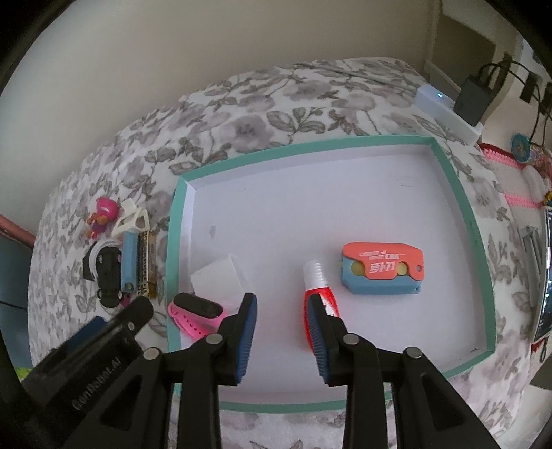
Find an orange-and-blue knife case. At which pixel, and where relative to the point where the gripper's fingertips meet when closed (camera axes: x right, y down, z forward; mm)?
(381,273), offset (76, -14, 19)

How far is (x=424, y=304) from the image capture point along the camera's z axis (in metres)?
0.150

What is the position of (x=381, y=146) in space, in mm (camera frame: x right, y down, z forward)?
(107, -102, 191)

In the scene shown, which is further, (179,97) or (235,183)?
(179,97)

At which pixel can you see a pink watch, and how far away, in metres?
(195, 314), 0.143 metres

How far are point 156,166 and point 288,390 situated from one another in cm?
33.6

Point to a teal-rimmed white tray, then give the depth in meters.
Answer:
(459, 207), 0.156 meters

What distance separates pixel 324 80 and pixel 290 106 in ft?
0.306

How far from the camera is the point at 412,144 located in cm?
18.2

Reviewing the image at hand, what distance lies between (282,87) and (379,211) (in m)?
0.258

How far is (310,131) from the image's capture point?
23.5cm

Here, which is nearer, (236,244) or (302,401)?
(302,401)

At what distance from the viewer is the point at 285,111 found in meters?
0.247

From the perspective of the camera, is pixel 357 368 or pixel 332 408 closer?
pixel 357 368

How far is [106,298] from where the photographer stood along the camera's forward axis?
0.186m

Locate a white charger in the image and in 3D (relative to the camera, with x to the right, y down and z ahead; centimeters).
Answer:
(219,279), at (-4.9, 3.0, 16.5)

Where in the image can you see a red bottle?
(321, 290)

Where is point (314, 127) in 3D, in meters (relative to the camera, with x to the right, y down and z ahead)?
(0.043, -0.145, 0.235)

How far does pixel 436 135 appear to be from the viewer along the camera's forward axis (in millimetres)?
203

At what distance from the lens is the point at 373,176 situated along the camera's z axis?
19.7 cm

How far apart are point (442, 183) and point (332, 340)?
8.34 inches

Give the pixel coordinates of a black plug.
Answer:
(474, 102)

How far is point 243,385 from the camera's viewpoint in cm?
15.9
